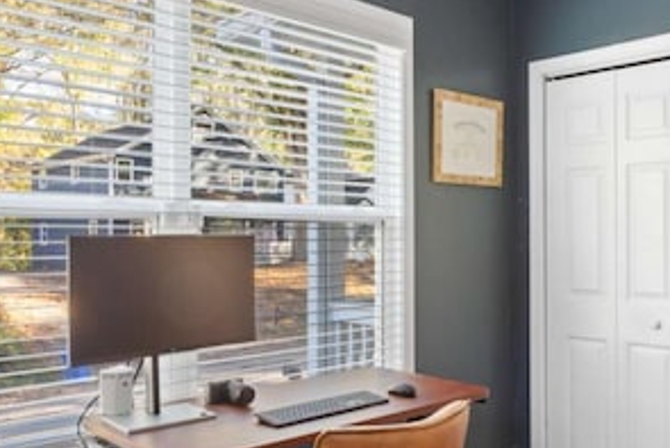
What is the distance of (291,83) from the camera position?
8.80 ft

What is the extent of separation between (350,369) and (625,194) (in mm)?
1395

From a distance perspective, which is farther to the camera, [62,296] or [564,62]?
[564,62]

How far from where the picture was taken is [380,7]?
115 inches

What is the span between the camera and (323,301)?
2.77 metres

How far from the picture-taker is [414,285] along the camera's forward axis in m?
3.01

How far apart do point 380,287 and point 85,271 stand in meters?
1.34

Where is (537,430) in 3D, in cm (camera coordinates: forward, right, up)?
(329, 97, -99)

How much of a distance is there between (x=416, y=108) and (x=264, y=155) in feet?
2.57

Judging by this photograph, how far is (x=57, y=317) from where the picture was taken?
217cm

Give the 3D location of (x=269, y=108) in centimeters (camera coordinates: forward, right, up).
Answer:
(262, -22, 40)

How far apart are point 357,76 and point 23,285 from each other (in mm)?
1440

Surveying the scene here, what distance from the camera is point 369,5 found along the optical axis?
287cm

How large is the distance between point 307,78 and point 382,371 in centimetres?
111

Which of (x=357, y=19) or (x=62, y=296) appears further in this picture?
(x=357, y=19)

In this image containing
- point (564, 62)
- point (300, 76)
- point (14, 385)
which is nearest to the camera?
point (14, 385)

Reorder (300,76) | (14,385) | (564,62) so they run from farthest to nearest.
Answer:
(564,62) → (300,76) → (14,385)

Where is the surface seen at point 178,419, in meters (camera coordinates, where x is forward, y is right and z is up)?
(1.96, -0.40, -0.52)

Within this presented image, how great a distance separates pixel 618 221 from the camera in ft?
9.81

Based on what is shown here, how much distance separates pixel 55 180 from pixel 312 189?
905 millimetres

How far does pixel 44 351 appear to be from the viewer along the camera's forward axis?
2.14m

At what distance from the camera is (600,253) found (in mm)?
3064

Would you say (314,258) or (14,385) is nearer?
(14,385)
